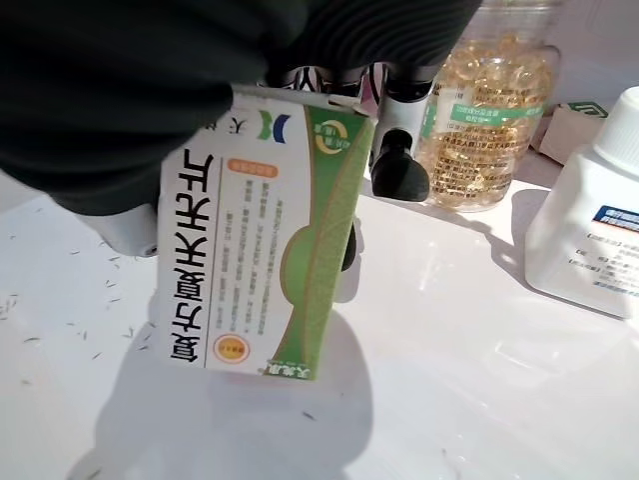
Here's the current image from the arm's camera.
**Question:** distance camera point (x=75, y=34)
I need it in mm. Answer in JSON.
**Answer:** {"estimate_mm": 37}

**Question:** distance camera point (x=148, y=81)
I need it in mm. Answer in JSON.
**Answer:** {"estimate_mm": 44}

**Question:** distance camera point (x=231, y=223)
I need it in mm. Answer in JSON.
**Answer:** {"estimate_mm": 69}

**Question:** distance camera point (x=184, y=165)
I need it in mm. Answer in JSON.
**Answer:** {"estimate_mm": 63}

